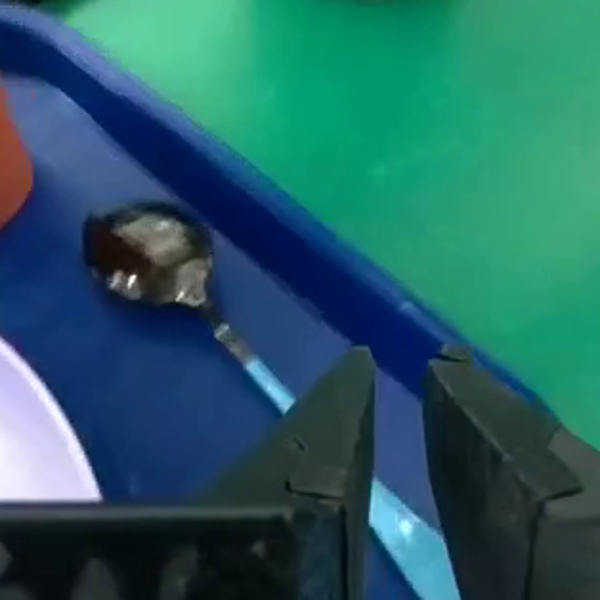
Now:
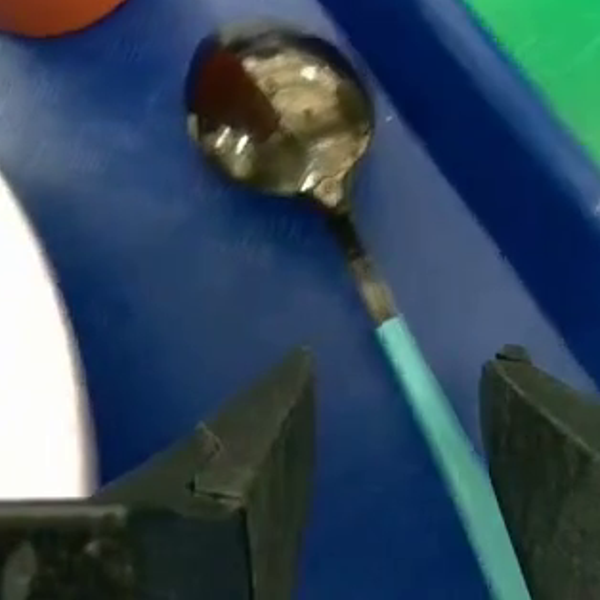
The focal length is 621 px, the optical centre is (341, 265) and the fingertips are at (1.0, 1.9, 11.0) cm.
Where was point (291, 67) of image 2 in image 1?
[150, 225]
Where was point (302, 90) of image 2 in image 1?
[161, 238]
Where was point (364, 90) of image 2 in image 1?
[201, 230]
